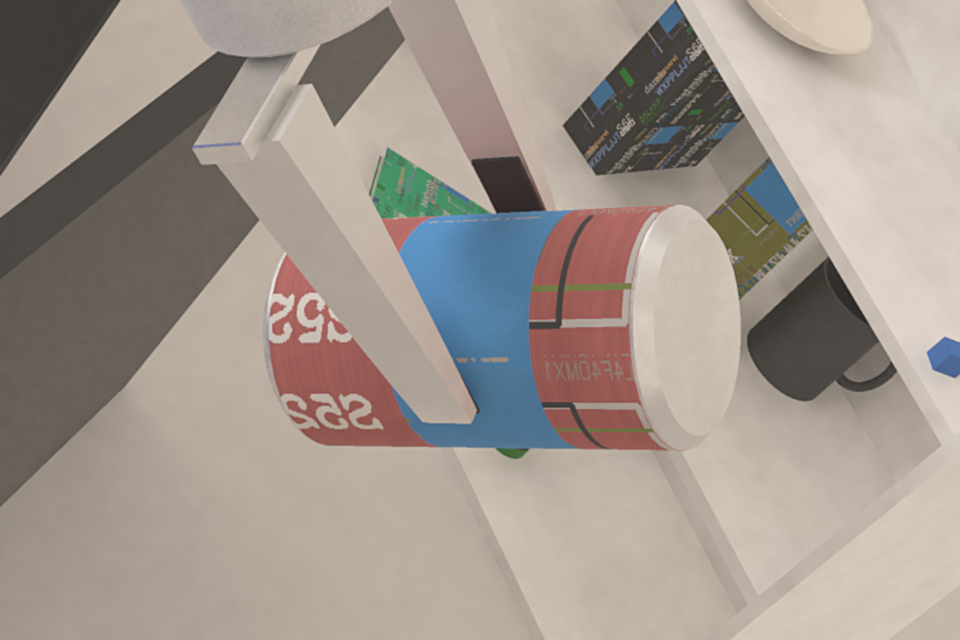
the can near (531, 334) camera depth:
1.9 feet
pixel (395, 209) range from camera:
7.5 feet
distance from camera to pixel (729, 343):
2.0 feet
